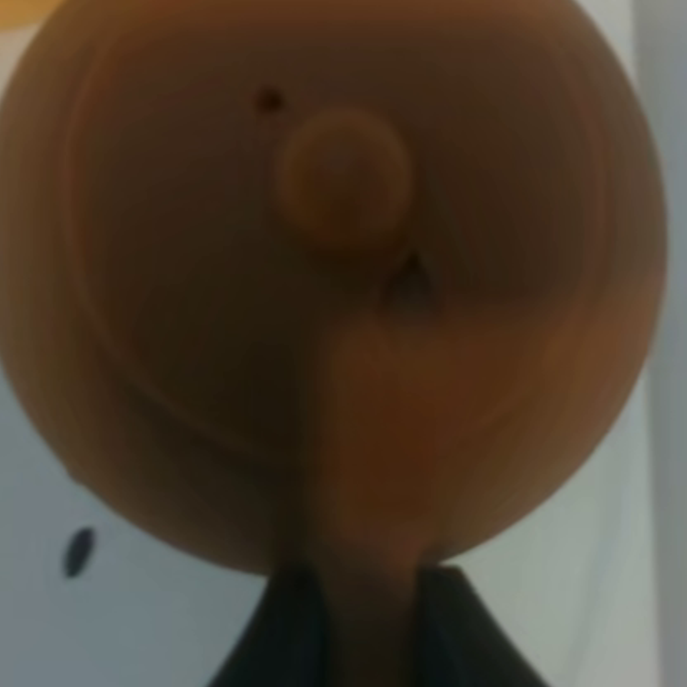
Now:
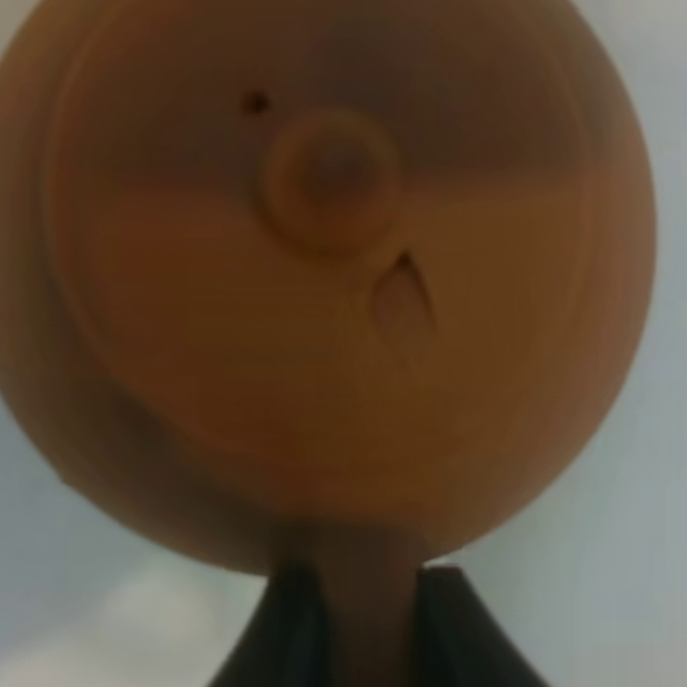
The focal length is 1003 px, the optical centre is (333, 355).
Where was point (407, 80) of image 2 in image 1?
[452, 14]
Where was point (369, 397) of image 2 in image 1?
[463, 337]
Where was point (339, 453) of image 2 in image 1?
[442, 398]
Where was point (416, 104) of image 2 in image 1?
[466, 36]
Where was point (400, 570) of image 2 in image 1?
on the gripper
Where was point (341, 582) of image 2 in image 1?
on the gripper
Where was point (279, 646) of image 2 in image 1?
on the gripper
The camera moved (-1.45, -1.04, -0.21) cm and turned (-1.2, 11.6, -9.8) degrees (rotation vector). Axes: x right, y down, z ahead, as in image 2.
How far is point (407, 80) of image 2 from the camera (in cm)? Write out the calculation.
Match in image 1: (452, 14)
Lens distortion: small
Corrected for the turn = (452, 14) rotated by (1.2, -11.6, 9.8) degrees = (307, 2)
Parallax in x = 307 − 407 = -100 px
Pixels from centre = 307 − 333 = -26 px
Depth = (focal length × move right − pixels from centre × move ahead) ÷ parallax = (1003 × (-1.45) − (-26) × (-0.21)) ÷ (-100) = (-1454.35 − 5.46) ÷ (-100) = -1459.81 ÷ (-100) = 14.6 cm
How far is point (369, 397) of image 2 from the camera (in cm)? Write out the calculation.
Match in image 1: (463, 337)
Lens distortion: small
Corrected for the turn = (463, 337) rotated by (1.2, -11.6, 9.8) degrees = (263, 321)
Parallax in x = 263 − 369 = -106 px
Pixels from centre = 263 − 333 = -70 px
Depth = (focal length × move right − pixels from centre × move ahead) ÷ parallax = (1003 × (-1.45) − (-70) × (-0.21)) ÷ (-106) = (-1454.35 − 14.7) ÷ (-106) = -1469.05 ÷ (-106) = 13.9 cm
